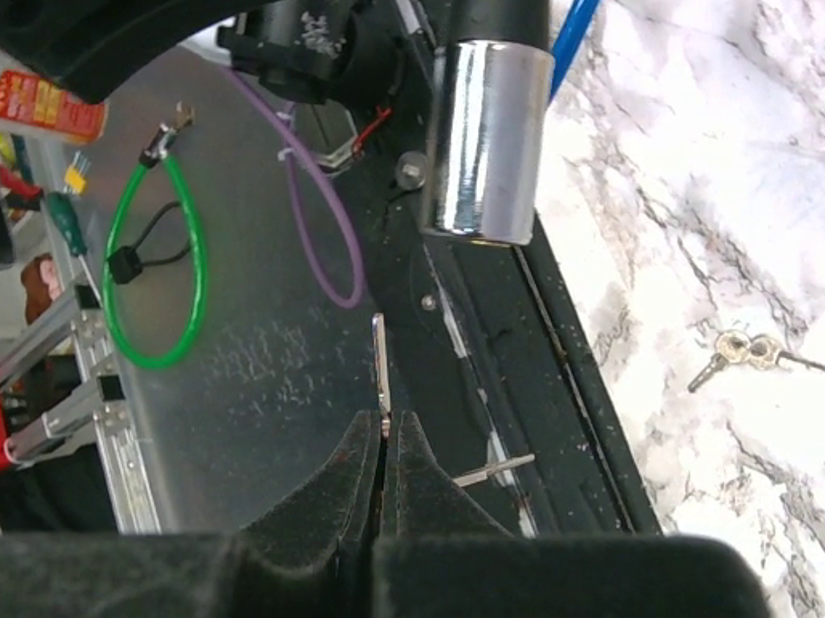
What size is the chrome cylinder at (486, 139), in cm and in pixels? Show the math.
Physical size ≈ 3.9 cm
Endpoints: (473, 240), (499, 41)
Size in pixels = sqrt((499 - 473)^2 + (240 - 41)^2) = 201 px
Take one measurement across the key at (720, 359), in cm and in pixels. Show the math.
Physical size ≈ 4.5 cm
Endpoints: (689, 391), (745, 335)
Size in pixels = sqrt((745 - 689)^2 + (391 - 335)^2) = 79 px
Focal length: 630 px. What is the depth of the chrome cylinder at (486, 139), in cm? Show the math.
Depth = focal length * physical size / size in pixels = 630 * 3.9 / 201 = 12.2 cm
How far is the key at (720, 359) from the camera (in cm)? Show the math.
Depth = focal length * physical size / size in pixels = 630 * 4.5 / 79 = 35.9 cm
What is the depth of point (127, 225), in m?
0.704
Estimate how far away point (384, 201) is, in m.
0.500
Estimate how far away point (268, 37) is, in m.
0.373
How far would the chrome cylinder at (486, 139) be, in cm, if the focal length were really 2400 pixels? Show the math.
Depth = focal length * physical size / size in pixels = 2400 * 3.9 / 201 = 46.6 cm
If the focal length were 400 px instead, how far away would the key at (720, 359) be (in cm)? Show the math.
Depth = focal length * physical size / size in pixels = 400 * 4.5 / 79 = 22.8 cm
